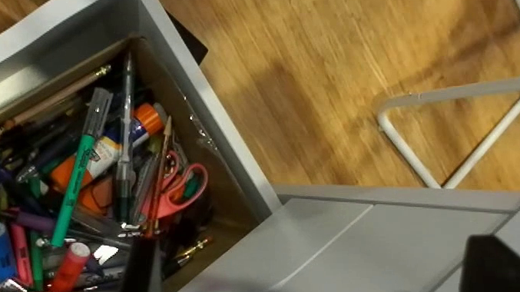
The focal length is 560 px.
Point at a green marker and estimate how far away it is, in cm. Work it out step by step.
Location: (100, 101)
Edge pixels: (59, 246), (104, 89)
Span in the image = √((104 − 59)² + (246 − 89)²) = 163 px
True span ≈ 13.3 cm
Distance = focal length × true span ÷ span in the image = 560 × 13.3 ÷ 163 = 45.7 cm
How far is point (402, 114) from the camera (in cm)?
110.3
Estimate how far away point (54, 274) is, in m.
0.462
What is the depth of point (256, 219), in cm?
48.4
